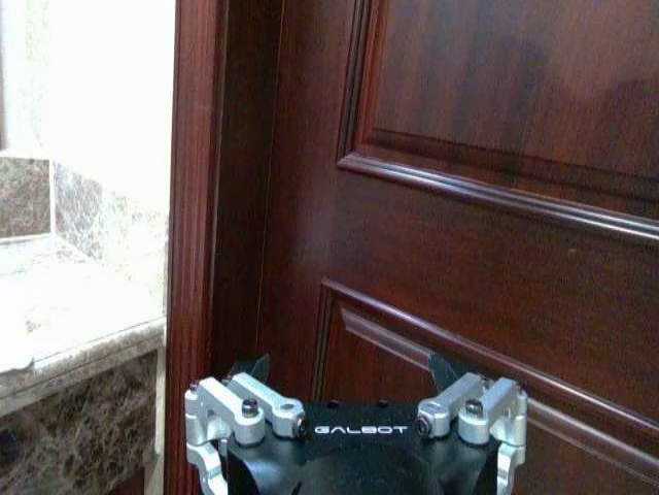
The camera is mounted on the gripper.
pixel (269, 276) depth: 54.6 cm.
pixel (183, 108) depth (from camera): 44.3 cm.
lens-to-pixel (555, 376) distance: 36.2 cm.
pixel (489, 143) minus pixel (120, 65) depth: -16.9 cm.
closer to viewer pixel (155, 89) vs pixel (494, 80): Pixel (494, 80).
